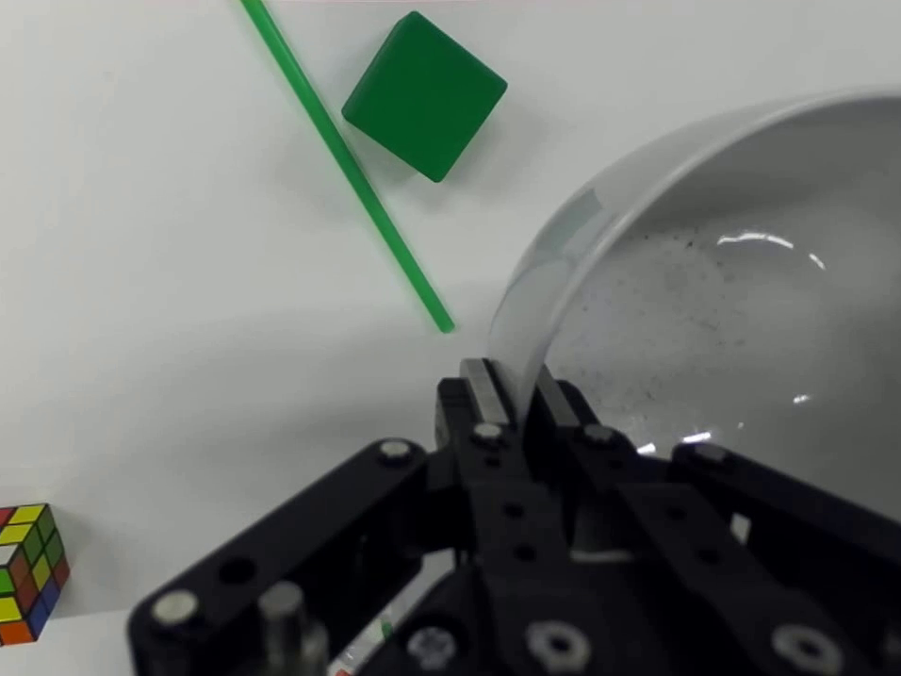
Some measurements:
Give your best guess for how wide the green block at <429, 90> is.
The green block at <429, 90>: about 52 millimetres.
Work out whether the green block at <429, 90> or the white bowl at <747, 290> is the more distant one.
The green block, by depth.
